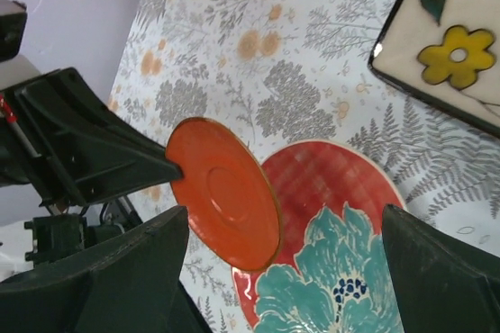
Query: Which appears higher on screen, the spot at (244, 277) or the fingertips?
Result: The fingertips are higher in the image.
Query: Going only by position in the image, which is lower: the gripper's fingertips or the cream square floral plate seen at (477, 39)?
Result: The gripper's fingertips are lower in the image.
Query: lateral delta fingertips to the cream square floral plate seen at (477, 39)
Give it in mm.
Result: The left/right displacement of the cream square floral plate seen at (477, 39) relative to the tool tip is 127 millimetres right.
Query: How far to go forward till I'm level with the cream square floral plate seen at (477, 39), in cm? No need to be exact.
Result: The axial distance from the jaws to the cream square floral plate seen at (477, 39) is 13 centimetres.
